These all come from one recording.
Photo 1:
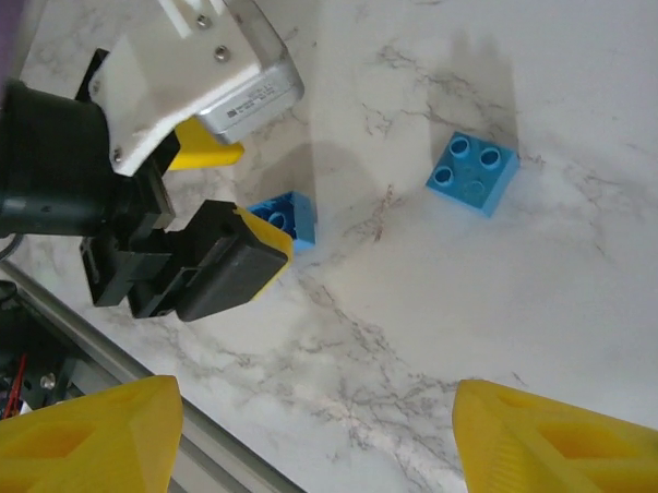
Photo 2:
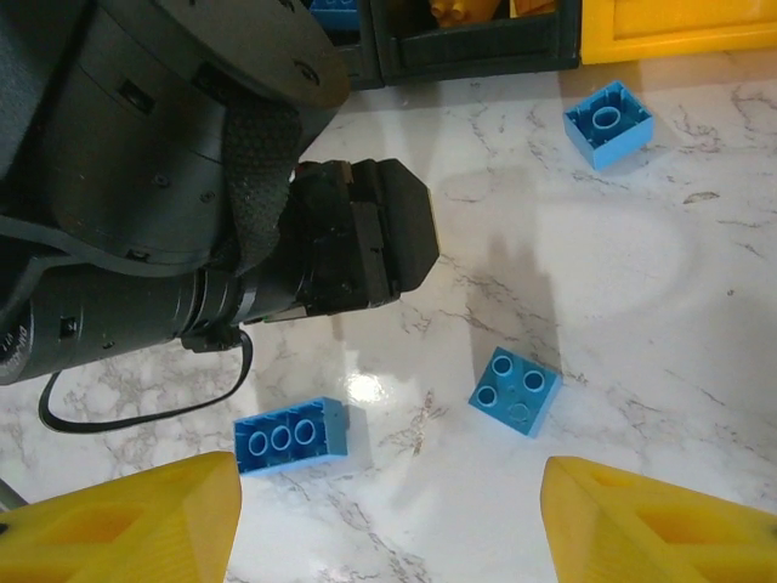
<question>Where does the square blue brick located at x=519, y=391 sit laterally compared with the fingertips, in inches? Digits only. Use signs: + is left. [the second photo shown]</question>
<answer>-2.3</answer>
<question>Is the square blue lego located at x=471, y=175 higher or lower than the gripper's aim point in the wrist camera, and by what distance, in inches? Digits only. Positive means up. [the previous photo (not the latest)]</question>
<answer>0.5</answer>
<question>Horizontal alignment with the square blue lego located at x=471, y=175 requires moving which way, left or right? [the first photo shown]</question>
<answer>right</answer>
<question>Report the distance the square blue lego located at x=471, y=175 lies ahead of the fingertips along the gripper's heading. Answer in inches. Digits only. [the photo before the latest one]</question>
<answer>5.1</answer>
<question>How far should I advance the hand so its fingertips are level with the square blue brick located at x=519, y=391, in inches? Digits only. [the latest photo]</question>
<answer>4.4</answer>
